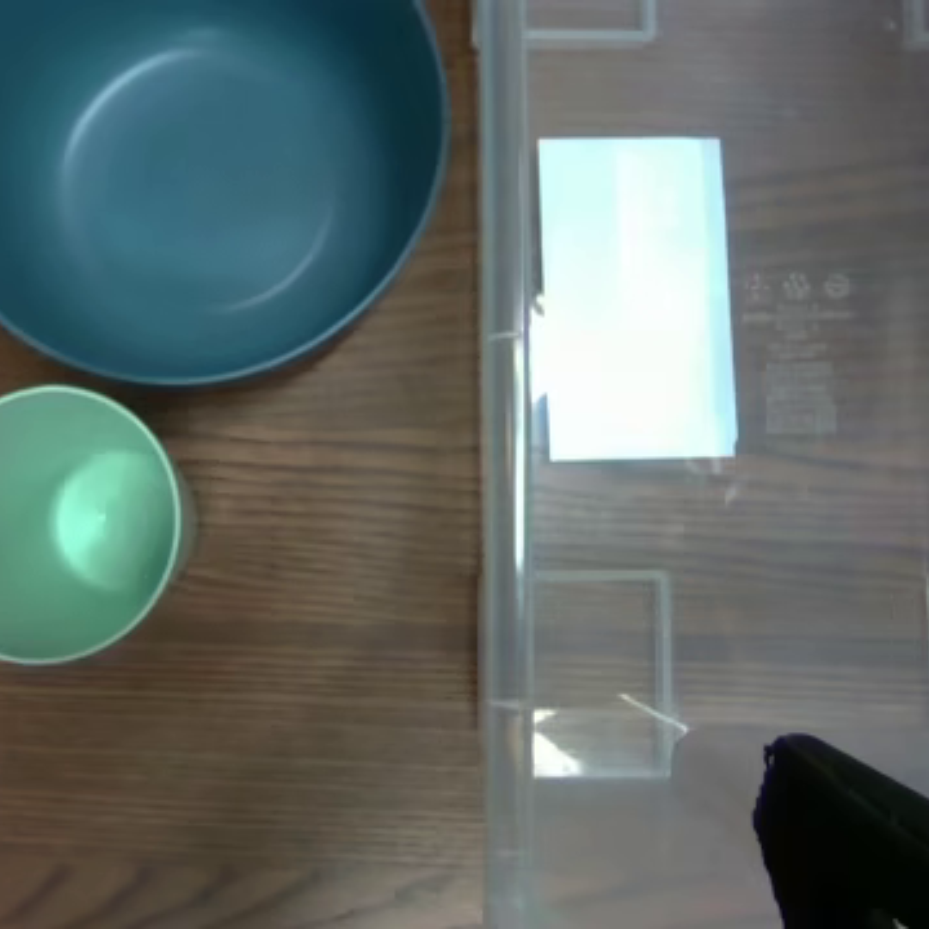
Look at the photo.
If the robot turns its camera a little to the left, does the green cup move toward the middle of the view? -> yes
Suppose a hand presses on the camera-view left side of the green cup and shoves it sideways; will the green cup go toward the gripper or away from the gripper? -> toward the gripper
